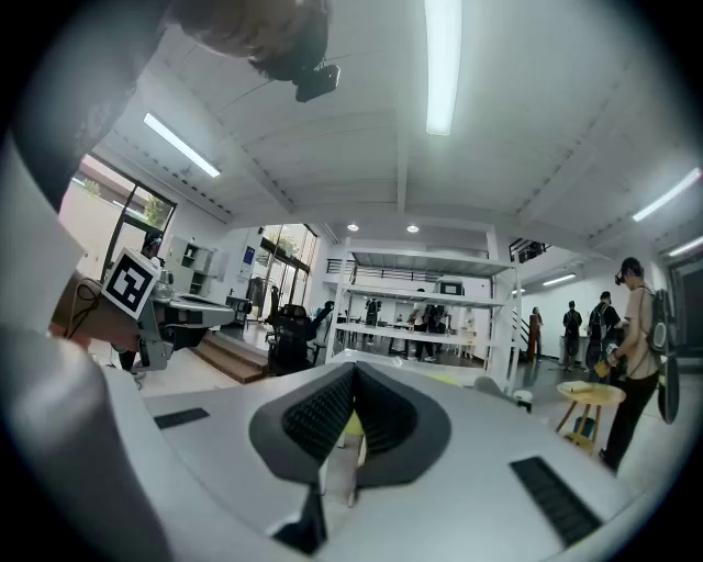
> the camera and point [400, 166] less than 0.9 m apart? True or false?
False
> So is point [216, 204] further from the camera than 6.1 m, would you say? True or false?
False
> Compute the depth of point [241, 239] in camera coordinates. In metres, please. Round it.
Approx. 3.9 m
